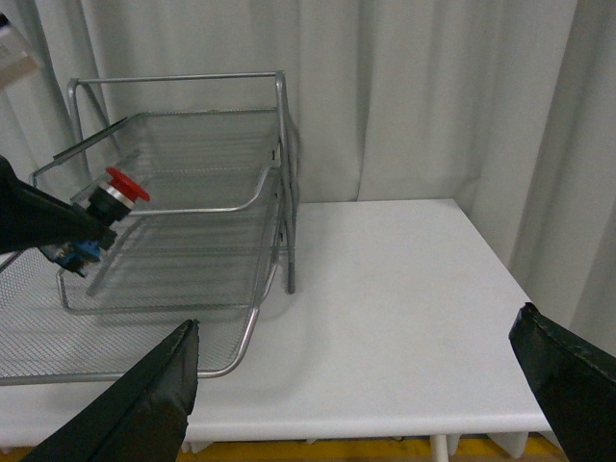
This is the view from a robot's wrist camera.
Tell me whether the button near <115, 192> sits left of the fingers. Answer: yes
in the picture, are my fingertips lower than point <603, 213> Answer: yes
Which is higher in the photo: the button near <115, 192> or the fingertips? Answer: the button near <115, 192>
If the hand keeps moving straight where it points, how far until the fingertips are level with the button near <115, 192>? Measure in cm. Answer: 17cm
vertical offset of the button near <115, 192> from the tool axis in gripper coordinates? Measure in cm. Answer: down by 4cm
